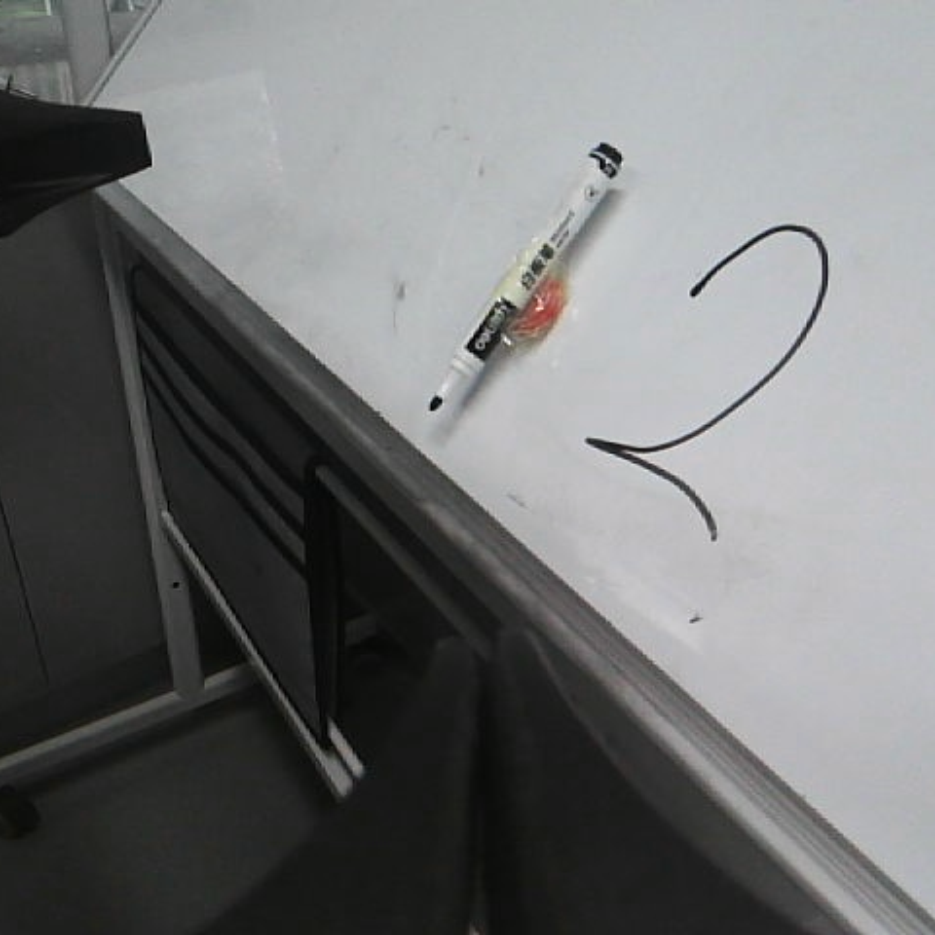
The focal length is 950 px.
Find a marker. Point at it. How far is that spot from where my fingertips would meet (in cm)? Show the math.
Where the fingertips would meet: at (498, 706), depth ≈ 11.7 cm
Marker: at (521, 281), depth ≈ 41.1 cm
Ahead = object depth − fingertip depth = 41.1 − 11.7 = 29.4 cm
Right of the fingertips ≈ 1.2 cm
Down from the fingertips ≈ -10.3 cm
Distance = √(ahead² + right² + down²) = √(29.4² + 1.2² + (-10.3)²) = 31.2 cm
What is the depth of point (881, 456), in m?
0.309
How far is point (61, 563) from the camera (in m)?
1.209
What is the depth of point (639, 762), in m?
0.328
